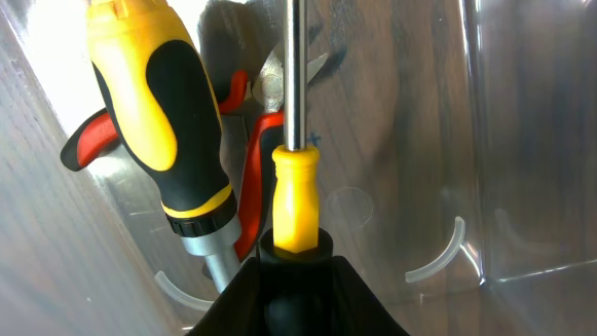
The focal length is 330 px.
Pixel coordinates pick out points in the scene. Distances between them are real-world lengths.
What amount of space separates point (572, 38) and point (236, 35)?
121mm

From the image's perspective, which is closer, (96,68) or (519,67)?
(96,68)

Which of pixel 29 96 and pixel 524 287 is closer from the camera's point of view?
pixel 29 96

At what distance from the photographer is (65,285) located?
17.9cm

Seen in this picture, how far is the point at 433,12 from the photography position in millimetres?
118

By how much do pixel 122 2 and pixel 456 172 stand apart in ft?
0.43

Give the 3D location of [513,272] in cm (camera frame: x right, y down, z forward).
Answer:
(10.0, 4.9, 15.7)

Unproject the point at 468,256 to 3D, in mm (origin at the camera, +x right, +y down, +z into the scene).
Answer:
(78, 41, 155)

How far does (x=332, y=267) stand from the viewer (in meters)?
0.09

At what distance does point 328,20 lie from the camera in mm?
121

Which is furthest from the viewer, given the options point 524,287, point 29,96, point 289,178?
point 524,287

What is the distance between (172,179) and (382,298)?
120 millimetres

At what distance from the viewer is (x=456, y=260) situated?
156mm

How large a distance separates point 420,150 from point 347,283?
0.08 meters

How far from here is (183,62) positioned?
0.308 feet

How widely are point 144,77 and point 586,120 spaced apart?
157mm

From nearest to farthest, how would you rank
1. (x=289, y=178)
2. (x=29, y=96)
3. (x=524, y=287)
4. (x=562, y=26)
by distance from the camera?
(x=289, y=178)
(x=562, y=26)
(x=29, y=96)
(x=524, y=287)

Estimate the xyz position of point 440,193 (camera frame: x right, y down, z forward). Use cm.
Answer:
(6.1, 1.1, 14.4)

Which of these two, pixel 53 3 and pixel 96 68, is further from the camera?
pixel 53 3

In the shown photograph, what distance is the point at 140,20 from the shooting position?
0.277 ft

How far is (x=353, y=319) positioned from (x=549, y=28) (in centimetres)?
12.3

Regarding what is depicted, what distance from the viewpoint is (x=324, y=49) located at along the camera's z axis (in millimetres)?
125

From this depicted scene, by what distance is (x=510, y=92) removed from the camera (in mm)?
126
